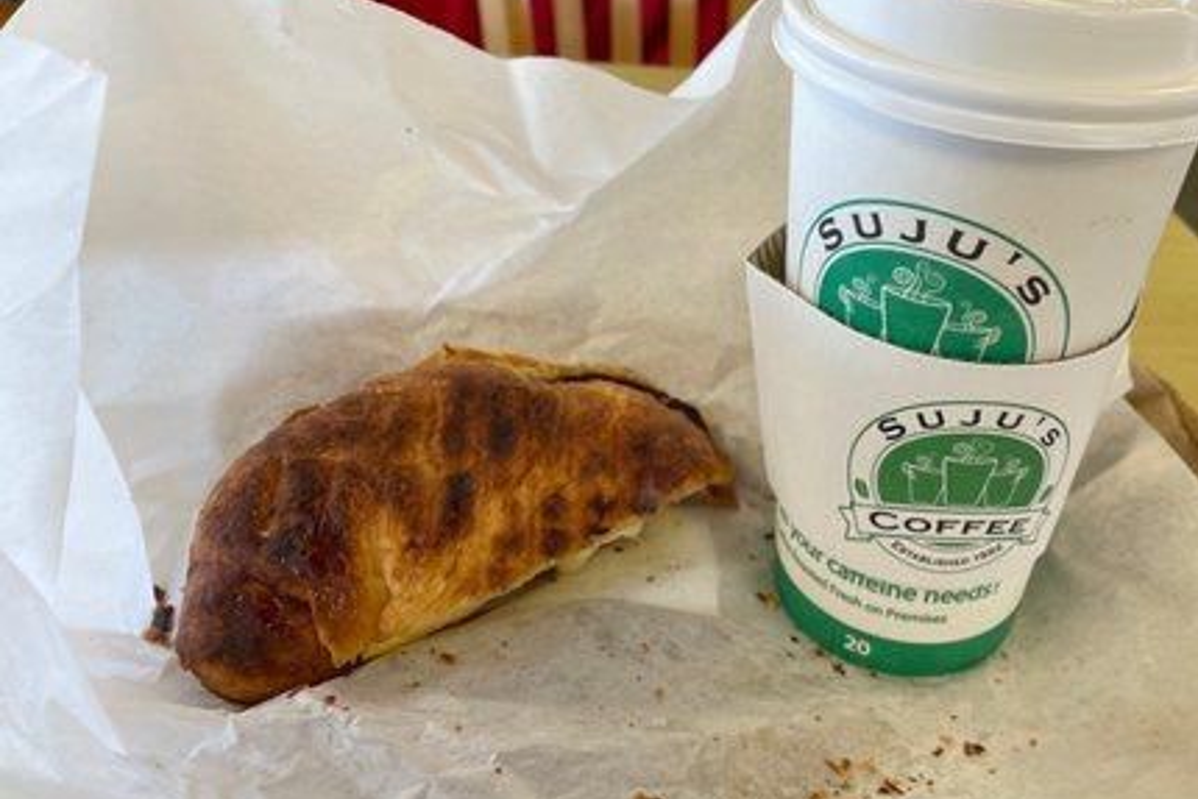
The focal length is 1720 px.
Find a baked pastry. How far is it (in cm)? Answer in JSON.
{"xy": [422, 510], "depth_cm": 38.3}
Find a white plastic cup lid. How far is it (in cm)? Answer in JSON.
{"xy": [1015, 37], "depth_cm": 33.3}
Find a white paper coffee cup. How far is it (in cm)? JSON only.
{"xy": [993, 132], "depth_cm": 33.4}
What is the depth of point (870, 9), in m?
0.345
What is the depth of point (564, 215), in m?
0.441
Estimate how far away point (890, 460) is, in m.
0.374
